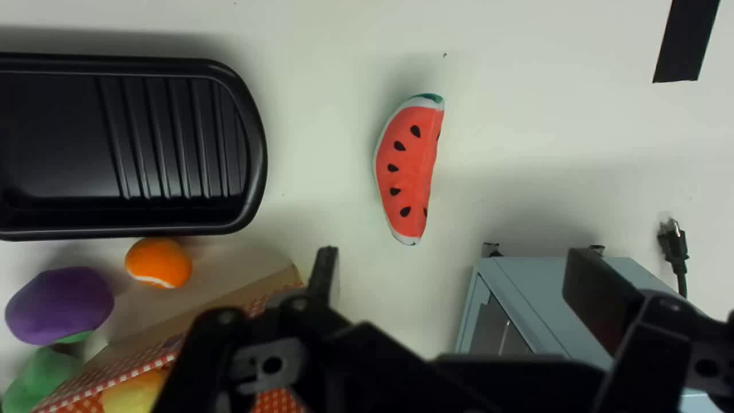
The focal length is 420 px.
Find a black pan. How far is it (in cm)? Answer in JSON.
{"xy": [172, 149], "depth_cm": 37.3}
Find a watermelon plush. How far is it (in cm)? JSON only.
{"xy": [407, 167], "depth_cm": 37.3}
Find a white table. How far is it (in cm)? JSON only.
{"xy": [321, 69], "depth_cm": 36.8}
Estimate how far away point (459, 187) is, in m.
0.44
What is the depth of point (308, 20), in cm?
35.1
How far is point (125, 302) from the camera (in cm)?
43.1
